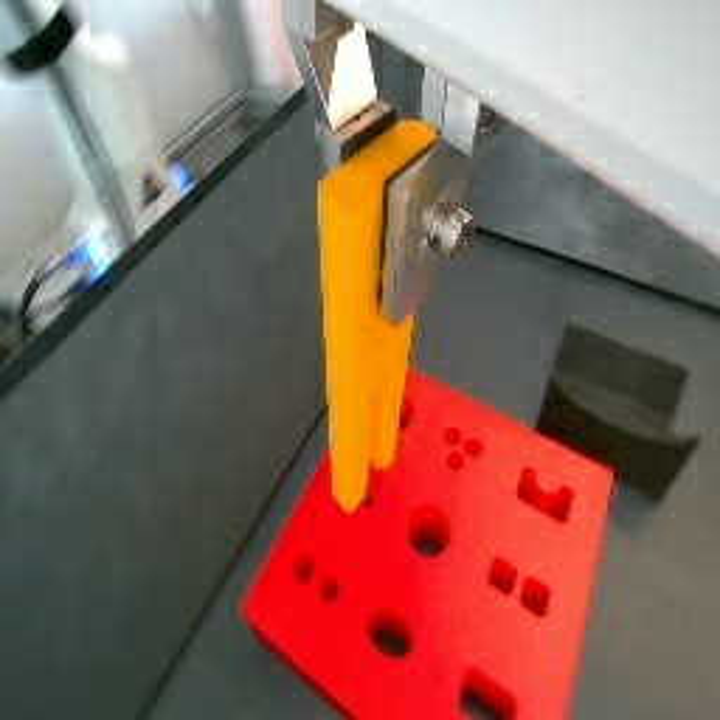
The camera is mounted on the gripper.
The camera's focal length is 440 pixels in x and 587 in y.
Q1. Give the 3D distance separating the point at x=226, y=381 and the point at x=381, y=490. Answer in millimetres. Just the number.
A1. 172

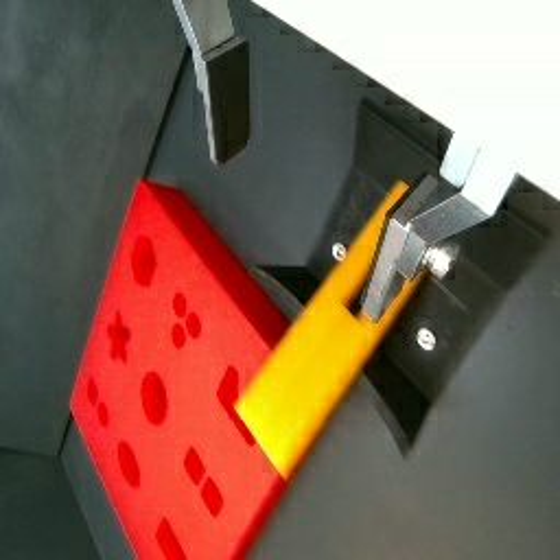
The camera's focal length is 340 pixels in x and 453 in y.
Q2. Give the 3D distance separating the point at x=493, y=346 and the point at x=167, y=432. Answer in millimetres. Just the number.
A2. 260

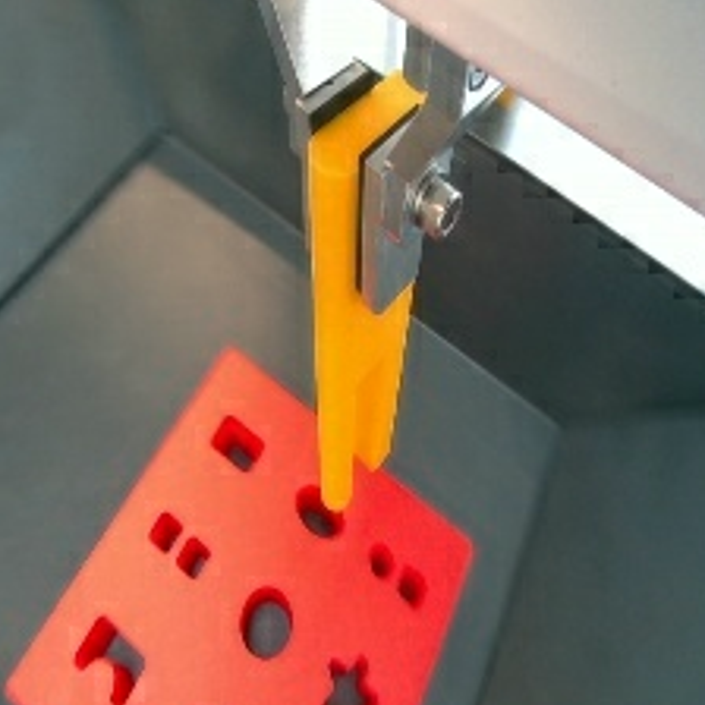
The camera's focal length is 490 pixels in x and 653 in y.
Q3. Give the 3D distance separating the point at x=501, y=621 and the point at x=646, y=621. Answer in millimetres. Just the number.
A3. 106

